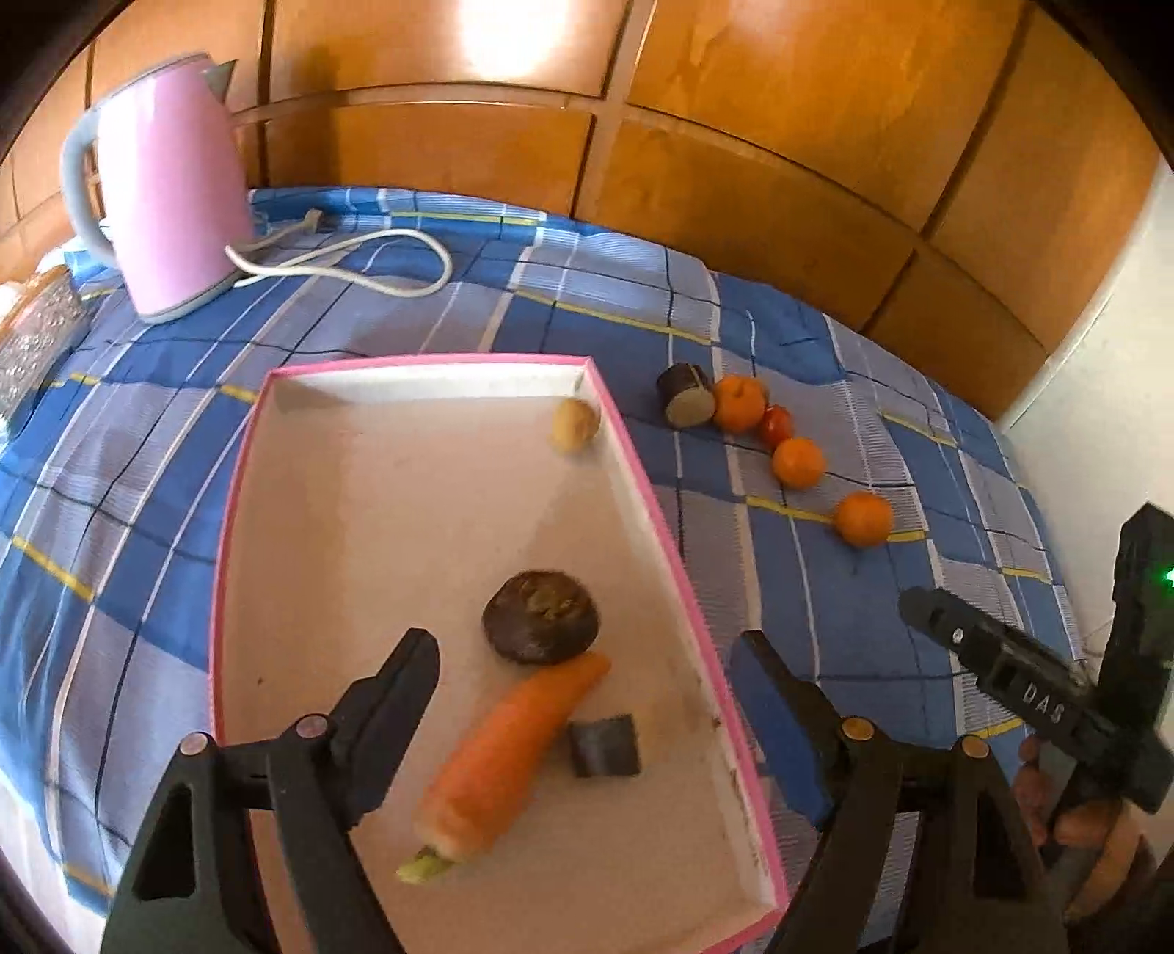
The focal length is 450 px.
Euclidean the pink-rimmed white tray @ (250, 470)–the red tomato @ (776, 424): 306 millimetres
Euclidean the pale small potato @ (574, 424)–the small dark cube @ (606, 745): 159 millimetres
Euclidean the dark eggplant chunk @ (687, 395)–the carrot @ (507, 756): 217 millimetres
further back: the small dark cube or the pink-rimmed white tray: the pink-rimmed white tray
width of the dark eggplant chunk: 32 millimetres
the pale small potato width, estimated: 25 millimetres
